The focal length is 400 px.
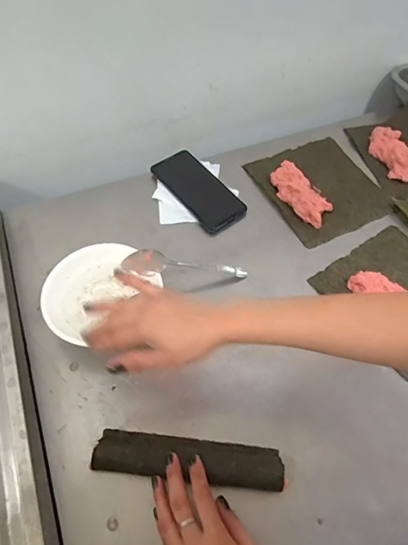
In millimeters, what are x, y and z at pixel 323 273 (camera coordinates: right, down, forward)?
(170, 2, 569)

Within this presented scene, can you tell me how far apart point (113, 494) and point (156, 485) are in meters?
0.05

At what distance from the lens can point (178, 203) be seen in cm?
63.7

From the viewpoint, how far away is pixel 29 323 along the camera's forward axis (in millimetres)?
522

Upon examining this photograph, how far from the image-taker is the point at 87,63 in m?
0.60

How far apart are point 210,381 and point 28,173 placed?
17.29 inches

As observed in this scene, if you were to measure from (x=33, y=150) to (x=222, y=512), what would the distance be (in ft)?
1.87

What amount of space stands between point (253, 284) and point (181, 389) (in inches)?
7.04

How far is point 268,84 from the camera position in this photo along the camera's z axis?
676 mm

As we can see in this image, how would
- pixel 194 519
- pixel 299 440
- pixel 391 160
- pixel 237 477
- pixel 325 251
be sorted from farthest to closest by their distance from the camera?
pixel 391 160 > pixel 325 251 > pixel 299 440 > pixel 237 477 > pixel 194 519

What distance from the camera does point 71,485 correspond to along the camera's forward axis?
0.42 metres

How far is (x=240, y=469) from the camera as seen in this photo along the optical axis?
410 mm

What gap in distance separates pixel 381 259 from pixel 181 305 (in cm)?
33.8

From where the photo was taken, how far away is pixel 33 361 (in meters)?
0.49

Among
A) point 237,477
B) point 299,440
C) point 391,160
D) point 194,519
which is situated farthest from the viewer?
point 391,160

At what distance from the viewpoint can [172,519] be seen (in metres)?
0.37

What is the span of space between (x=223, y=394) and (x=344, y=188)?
389 mm

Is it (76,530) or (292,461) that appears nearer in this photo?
(76,530)

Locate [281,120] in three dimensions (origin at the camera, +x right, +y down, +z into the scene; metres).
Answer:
(0.146, -0.285, 0.752)

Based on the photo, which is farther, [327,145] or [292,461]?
[327,145]

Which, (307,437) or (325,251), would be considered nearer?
(307,437)

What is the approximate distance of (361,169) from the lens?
2.253 feet

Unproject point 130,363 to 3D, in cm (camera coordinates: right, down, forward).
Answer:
(-7.0, 8.7, 38.5)
